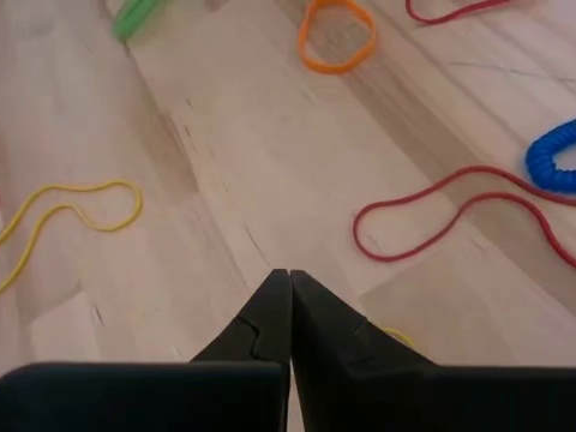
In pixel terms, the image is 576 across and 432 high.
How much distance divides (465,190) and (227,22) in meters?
0.209

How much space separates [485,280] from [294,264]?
91 millimetres

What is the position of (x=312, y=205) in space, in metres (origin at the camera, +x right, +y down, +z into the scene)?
(0.013, -0.006, 0.219)

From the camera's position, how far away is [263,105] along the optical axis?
253 millimetres

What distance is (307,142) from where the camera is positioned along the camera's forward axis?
236mm

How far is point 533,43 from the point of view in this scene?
0.231m

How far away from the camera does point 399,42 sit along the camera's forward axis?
25.1 cm

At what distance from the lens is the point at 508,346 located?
6.90 inches

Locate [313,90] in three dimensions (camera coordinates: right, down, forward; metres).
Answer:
(0.016, -0.080, 0.249)

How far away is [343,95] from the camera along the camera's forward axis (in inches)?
9.60

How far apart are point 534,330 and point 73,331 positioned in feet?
0.777

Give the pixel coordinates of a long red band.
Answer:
(498, 196)

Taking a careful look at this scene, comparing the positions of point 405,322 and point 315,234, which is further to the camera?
point 315,234

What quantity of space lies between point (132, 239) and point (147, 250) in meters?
0.014

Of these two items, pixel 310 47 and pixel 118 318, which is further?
pixel 310 47

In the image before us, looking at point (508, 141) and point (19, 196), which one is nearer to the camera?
point (508, 141)

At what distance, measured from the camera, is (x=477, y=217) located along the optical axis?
0.199 metres

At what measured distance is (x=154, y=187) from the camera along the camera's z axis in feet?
0.805
